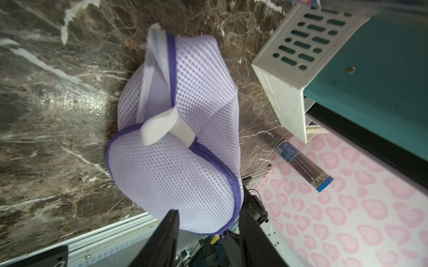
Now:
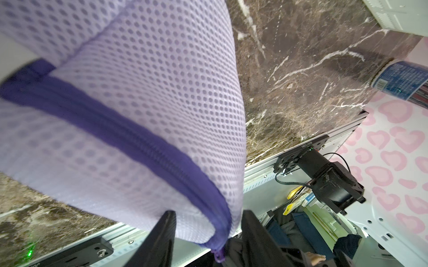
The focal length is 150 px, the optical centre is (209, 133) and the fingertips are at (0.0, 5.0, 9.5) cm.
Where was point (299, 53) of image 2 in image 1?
[249, 128]
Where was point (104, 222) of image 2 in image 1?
[84, 227]
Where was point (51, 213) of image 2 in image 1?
[59, 208]
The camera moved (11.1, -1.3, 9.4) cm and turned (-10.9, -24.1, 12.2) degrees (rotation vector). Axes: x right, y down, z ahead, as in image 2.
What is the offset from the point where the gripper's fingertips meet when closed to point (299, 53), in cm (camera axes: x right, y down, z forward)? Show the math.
In image 1: (249, 128)
Lens distortion: small
With the camera's turn undone = (249, 128) rotated by (10.9, 24.1, -12.2) degrees = (327, 75)
Shift in x = 327 - 299 = 28 px
Pixels from centre = 327 - 209 = 118 px
Depth = (focal length · move right - pixels from centre · move ahead) / shift = (150 · 11.1 - 118 · 9.4) / 28 = (1665 - 1109.2) / 28 = 555.8 / 28 = 19.8 cm
Right of the camera ≈ 11.9 cm
Down from the camera ≈ -9.9 cm
From the fingertips = (right, down, depth) - fingertips = (11.9, -9.9, 19.8) - (0.0, 5.0, 9.5) = (11.9, -14.9, 10.3) cm
If I closed now, would that point be between the fingertips? no
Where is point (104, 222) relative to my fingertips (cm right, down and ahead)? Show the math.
In image 1: (84, 227)
Lens distortion: small
With the camera's turn undone = (84, 227) rotated by (10.9, 24.1, -12.2) degrees = (186, 191)
Shift in x = 186 - 104 = 82 px
Pixels from centre = 186 - 209 = -23 px
Depth = (focal length · move right - pixels from centre · move ahead) / shift = (150 · 11.1 - (-23) · 9.4) / 82 = (1665 - (-216.2)) / 82 = 1881.2 / 82 = 22.9 cm
Right of the camera ≈ -15.9 cm
Down from the camera ≈ 12.8 cm
From the fingertips = (right, down, depth) - fingertips = (-15.9, 12.8, 22.9) - (0.0, 5.0, 9.5) = (-15.9, 7.8, 13.4) cm
If I closed now, would that point be between the fingertips? no
